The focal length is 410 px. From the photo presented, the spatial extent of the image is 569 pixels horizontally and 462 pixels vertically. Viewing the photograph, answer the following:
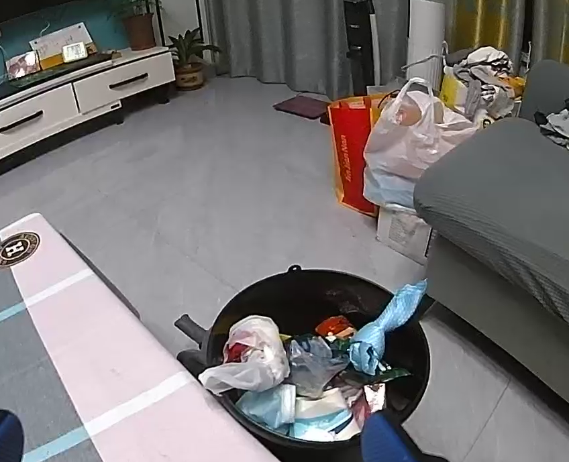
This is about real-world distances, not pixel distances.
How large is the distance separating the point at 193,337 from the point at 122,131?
1.533 meters

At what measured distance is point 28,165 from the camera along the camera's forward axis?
1712 mm

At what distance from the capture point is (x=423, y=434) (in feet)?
2.427

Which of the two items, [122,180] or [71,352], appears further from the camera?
[122,180]

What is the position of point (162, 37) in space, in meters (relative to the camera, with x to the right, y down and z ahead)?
(-0.688, -1.235, 2.303)

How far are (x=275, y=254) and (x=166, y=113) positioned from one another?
1343 mm

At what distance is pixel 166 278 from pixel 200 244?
17.2 centimetres

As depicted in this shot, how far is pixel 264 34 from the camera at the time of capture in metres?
2.412

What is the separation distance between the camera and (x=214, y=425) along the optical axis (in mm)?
324

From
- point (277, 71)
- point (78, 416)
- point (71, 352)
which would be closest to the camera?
point (78, 416)

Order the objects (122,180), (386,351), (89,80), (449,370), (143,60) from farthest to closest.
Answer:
(143,60)
(89,80)
(122,180)
(449,370)
(386,351)

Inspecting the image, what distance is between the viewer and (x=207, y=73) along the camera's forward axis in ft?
8.697

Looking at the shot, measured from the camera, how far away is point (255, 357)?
36.7 centimetres

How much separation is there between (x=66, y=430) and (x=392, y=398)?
0.322m

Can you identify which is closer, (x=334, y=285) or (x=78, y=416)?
(x=78, y=416)

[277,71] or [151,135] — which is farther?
[277,71]

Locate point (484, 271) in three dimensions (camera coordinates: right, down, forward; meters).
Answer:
(0.408, 0.065, 0.759)

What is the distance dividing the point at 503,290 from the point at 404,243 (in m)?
0.443

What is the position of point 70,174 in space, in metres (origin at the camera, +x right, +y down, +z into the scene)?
(-0.910, -0.272, 1.609)

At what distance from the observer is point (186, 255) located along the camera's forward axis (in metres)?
1.174

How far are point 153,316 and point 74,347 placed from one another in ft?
2.005

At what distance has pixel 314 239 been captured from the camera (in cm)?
124.7

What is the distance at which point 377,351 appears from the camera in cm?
39.3
